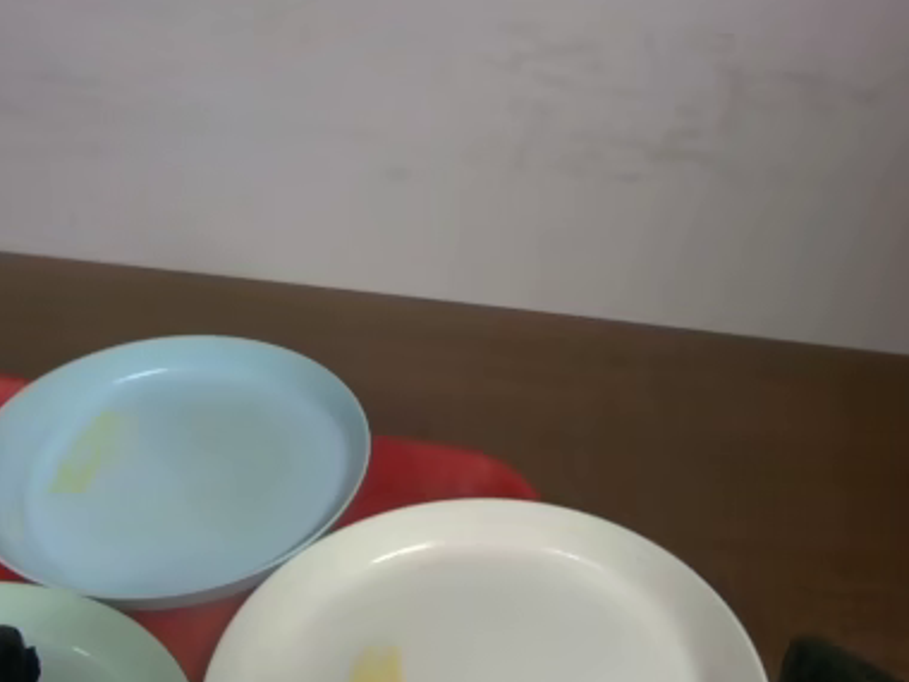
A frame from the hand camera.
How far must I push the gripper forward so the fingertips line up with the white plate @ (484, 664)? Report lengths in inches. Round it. 6in
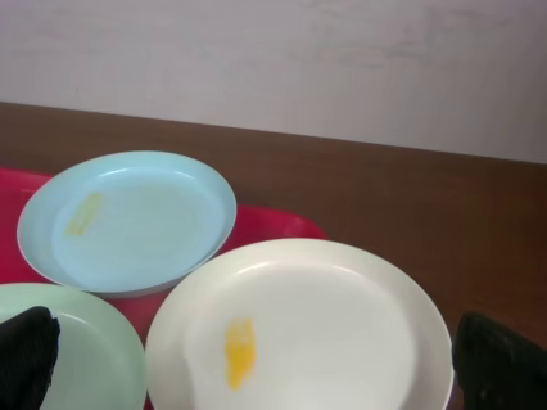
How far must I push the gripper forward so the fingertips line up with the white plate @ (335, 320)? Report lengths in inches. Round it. 6in
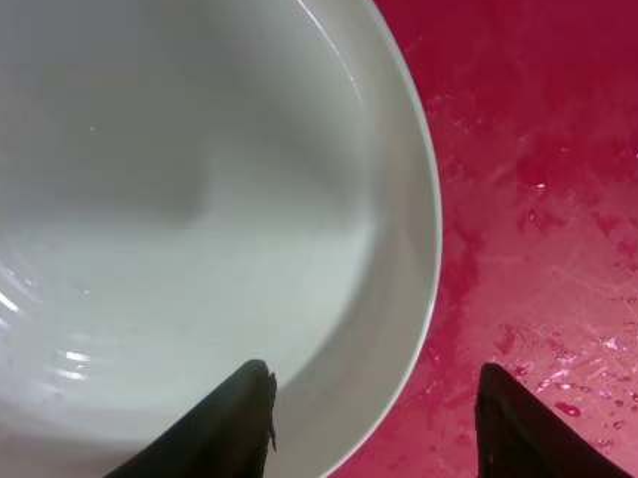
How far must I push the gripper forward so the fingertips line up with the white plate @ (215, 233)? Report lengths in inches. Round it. 2in
